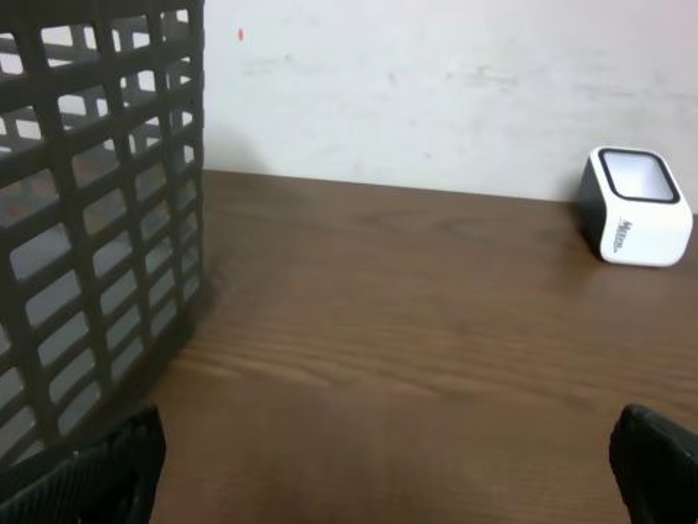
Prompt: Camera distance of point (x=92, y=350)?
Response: 22.9 cm.

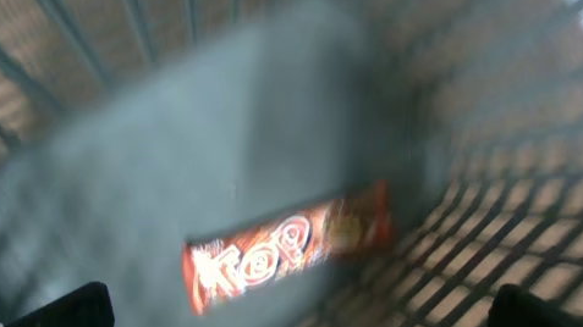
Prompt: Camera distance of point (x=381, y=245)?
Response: 33.7 cm.

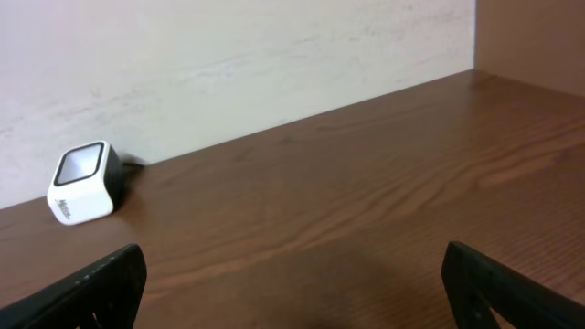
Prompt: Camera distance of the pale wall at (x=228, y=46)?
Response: 52.3 cm.

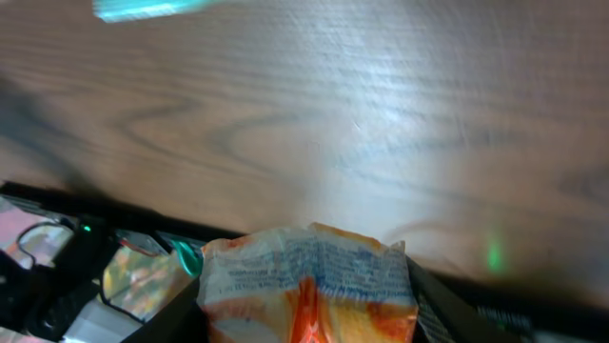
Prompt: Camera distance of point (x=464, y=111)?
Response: 16.1 cm.

